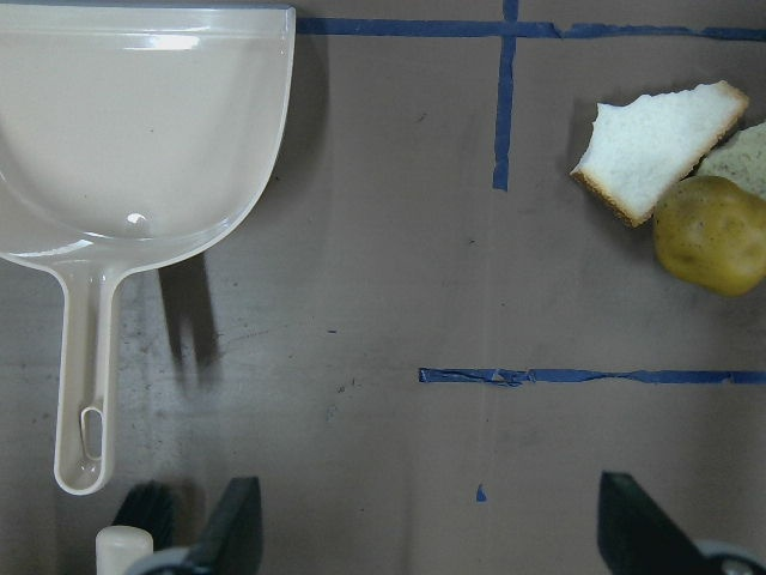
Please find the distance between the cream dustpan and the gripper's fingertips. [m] The cream dustpan is 0.326 meters away.
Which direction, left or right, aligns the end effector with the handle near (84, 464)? Hmm, left.
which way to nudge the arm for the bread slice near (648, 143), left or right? Right, I think.
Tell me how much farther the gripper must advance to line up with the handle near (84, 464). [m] 0.159 meters more.
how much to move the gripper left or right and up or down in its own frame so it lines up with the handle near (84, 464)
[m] Move 0.189 meters left and 0.060 meters down.
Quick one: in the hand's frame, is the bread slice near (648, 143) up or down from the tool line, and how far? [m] It's 0.135 meters up in the gripper's frame.
